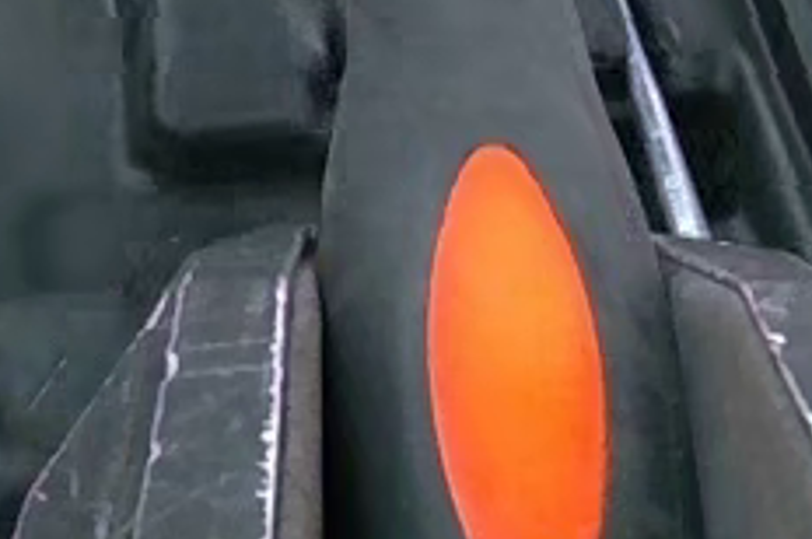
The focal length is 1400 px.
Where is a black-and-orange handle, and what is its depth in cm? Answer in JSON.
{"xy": [509, 435], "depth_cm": 8.1}
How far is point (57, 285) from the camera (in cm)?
17.0
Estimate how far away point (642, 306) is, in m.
0.088
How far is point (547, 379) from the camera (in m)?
0.083
